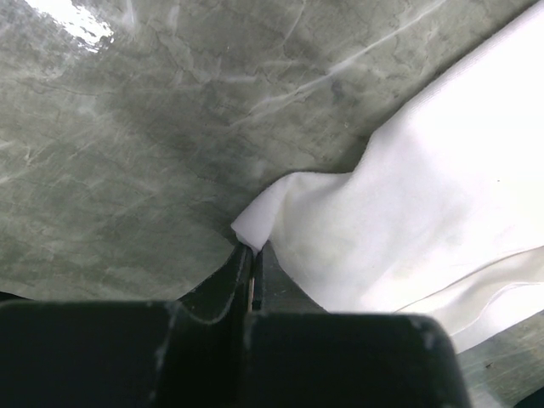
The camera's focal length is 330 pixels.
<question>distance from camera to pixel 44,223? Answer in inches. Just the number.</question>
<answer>4.7</answer>
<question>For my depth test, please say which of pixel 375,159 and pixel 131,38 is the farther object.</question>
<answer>pixel 375,159</answer>
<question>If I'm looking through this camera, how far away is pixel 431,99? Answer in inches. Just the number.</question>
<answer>5.0</answer>
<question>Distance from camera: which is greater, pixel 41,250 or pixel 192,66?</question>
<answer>pixel 41,250</answer>
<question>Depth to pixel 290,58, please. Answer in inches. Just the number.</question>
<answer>4.3</answer>
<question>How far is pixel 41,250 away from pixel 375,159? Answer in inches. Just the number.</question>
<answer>5.3</answer>
